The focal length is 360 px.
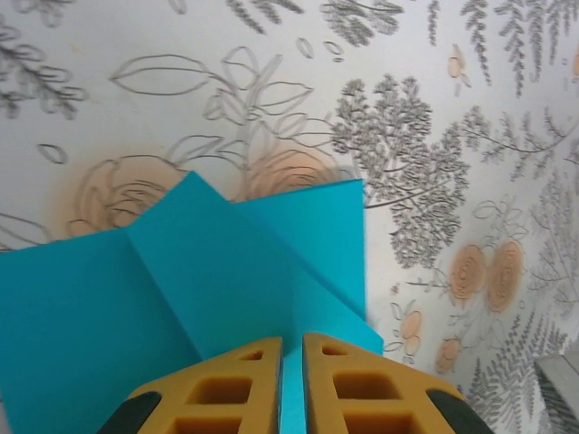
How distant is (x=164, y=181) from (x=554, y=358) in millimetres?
147

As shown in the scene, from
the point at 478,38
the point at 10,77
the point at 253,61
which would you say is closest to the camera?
the point at 10,77

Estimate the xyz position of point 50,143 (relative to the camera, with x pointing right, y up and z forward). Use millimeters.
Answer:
(-45, 14, 67)

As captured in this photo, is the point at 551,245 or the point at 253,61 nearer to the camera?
the point at 253,61

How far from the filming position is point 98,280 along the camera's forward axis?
0.229 ft

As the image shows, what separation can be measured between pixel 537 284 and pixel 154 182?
23.7 cm

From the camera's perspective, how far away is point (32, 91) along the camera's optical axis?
6.4cm

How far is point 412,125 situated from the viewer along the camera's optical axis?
12.8 centimetres

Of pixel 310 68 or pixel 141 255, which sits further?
pixel 310 68

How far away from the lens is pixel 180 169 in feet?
0.269

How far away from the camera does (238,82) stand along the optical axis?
87 millimetres

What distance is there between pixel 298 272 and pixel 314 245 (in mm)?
14

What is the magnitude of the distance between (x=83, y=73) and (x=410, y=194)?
108mm

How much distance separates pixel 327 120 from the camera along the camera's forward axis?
4.13 inches

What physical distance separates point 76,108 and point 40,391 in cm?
5.5

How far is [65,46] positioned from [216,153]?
3.6cm

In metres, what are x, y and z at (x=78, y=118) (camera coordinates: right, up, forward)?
(-0.041, 0.019, 0.069)

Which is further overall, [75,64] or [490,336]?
[490,336]

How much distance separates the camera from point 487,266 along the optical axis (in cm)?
17.9

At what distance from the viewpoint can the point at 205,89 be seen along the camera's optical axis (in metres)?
0.083

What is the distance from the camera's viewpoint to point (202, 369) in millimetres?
72

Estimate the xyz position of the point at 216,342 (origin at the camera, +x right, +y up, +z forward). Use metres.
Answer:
(-0.016, -0.027, 0.077)

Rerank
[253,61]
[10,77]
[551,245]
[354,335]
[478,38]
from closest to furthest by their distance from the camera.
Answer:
[10,77] < [253,61] < [354,335] < [478,38] < [551,245]
